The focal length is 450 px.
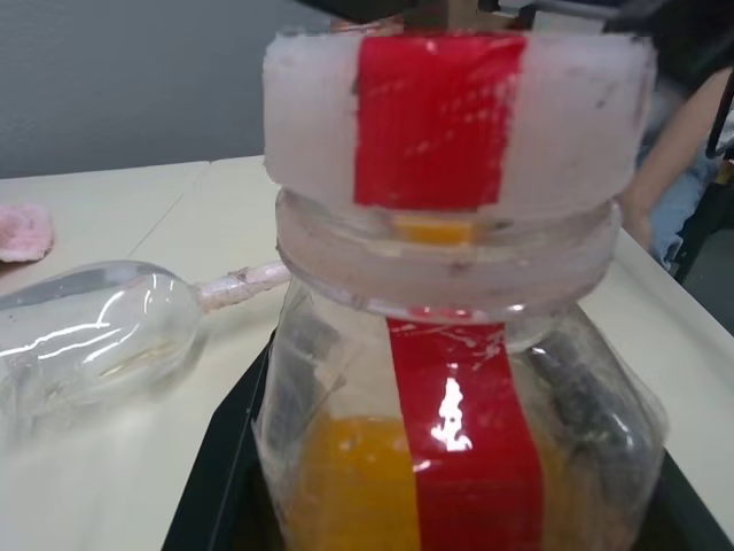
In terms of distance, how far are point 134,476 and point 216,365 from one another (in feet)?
0.209

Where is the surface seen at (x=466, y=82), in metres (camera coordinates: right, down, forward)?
(0.015, -0.031, 0.071)

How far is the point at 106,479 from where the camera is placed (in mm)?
183

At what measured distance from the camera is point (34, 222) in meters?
0.384

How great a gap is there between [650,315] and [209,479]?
0.261 meters

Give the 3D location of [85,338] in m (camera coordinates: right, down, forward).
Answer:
(-0.127, 0.027, 0.200)

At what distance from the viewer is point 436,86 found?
2.80 inches

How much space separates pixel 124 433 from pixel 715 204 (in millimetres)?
1094

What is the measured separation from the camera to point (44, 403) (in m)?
0.198

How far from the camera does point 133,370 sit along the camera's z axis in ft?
0.695

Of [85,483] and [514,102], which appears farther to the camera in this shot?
[85,483]

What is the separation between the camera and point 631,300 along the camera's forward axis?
0.262 metres

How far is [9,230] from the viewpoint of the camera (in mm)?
355

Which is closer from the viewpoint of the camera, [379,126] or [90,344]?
[379,126]

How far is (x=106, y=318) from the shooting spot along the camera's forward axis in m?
0.204

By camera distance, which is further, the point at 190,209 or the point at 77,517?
the point at 190,209

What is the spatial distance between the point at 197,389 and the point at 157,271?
61mm
